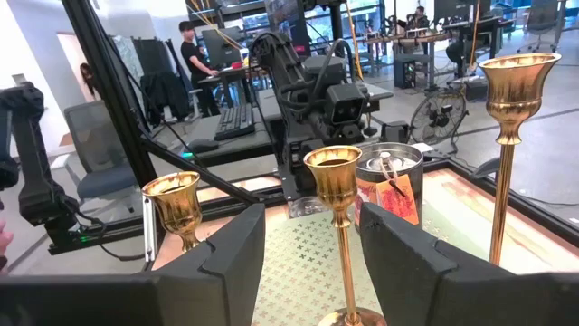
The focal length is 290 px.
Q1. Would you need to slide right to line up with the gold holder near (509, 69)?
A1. yep

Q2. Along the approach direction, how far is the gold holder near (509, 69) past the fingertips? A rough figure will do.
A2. That'd be 2 in.

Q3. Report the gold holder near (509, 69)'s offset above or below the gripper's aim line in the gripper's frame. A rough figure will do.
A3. It's 2 in up in the gripper's frame.

